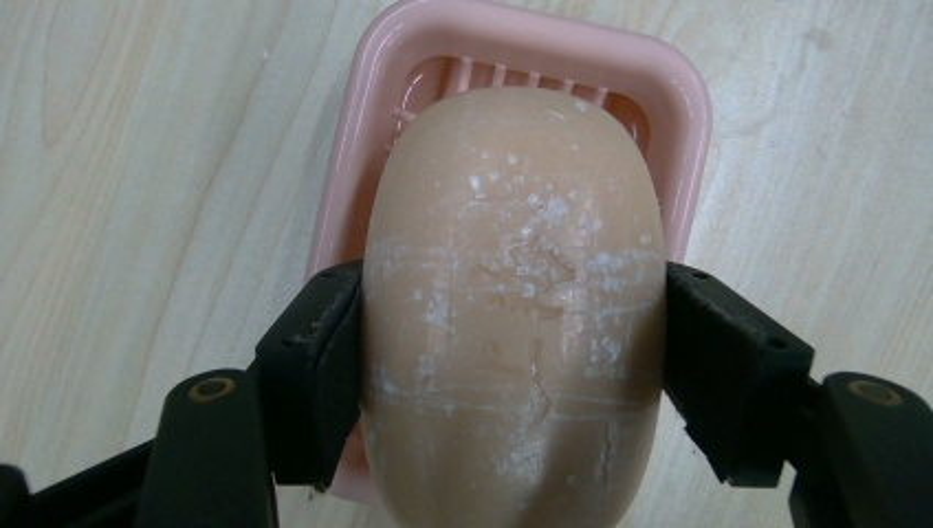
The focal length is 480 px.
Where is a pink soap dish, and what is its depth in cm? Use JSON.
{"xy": [441, 49], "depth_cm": 12.1}
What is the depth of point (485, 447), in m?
0.074
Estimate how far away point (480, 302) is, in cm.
7.5
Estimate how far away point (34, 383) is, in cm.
14.8
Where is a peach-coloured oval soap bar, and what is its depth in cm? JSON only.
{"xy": [513, 271], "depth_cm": 7.5}
